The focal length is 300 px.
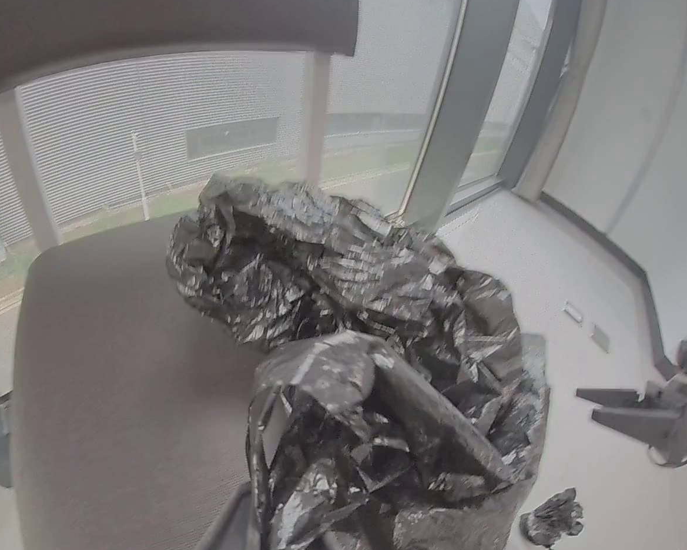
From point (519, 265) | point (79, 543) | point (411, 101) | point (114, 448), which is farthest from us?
point (519, 265)

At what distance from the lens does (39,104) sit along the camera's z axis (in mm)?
188

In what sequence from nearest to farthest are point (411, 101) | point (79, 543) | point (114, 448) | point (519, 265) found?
point (79, 543), point (114, 448), point (411, 101), point (519, 265)

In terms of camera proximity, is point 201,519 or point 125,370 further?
point 125,370

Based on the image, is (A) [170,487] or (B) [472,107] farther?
(B) [472,107]

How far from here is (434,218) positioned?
47.79 inches

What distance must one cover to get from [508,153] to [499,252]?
1188mm

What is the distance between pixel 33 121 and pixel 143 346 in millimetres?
270

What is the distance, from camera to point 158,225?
0.866 ft

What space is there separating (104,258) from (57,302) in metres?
0.060

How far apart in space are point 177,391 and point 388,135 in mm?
942

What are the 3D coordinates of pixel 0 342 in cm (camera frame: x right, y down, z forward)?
(-58.4, 9.6, 30.4)

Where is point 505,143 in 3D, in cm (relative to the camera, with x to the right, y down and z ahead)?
(115.3, -92.2, 204.7)

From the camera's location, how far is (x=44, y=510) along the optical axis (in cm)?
7.2

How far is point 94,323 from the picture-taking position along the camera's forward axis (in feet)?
0.537

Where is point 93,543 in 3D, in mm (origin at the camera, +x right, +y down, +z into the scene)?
(-105, 121, 72)

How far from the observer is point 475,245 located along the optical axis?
55.78 inches

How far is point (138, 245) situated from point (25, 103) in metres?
0.184

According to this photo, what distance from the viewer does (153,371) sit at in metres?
0.151

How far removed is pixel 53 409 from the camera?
11.1 cm

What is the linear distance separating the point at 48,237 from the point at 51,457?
0.253 meters

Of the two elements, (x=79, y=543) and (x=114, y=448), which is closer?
(x=79, y=543)

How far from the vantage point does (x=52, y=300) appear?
16.8 centimetres
